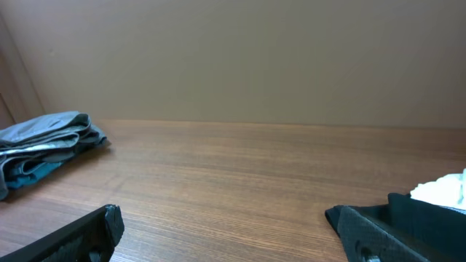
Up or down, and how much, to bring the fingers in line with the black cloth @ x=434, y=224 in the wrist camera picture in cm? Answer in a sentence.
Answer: On the wrist cam picture, the black cloth @ x=434, y=224 is away from where the fingers aim, vertically, by 14.1 centimetres down.
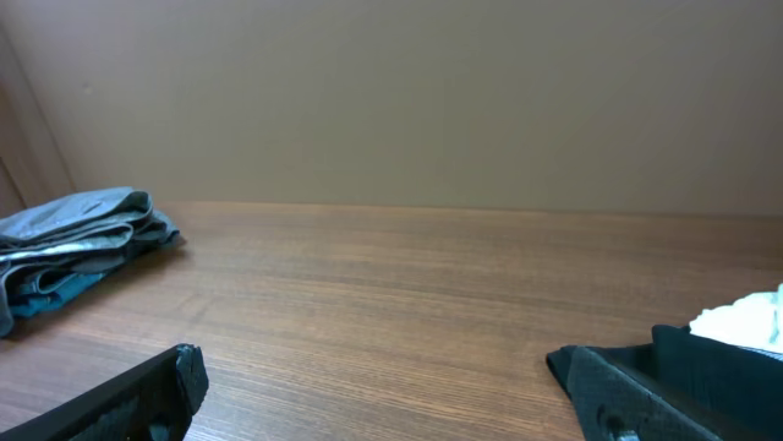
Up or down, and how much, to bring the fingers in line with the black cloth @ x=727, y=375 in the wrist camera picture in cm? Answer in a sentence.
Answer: On the wrist cam picture, the black cloth @ x=727, y=375 is away from where the fingers aim, vertically, by 14.1 centimetres down.
